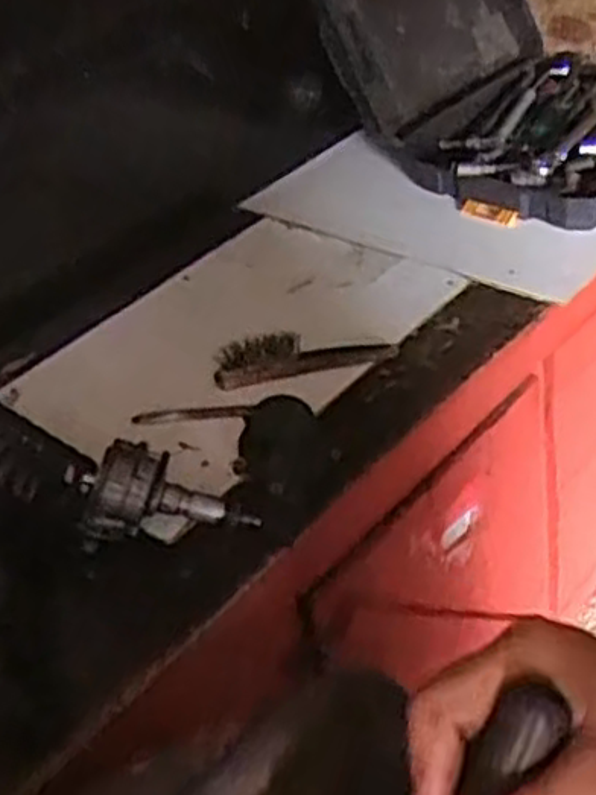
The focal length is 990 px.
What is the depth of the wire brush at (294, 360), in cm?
114.0
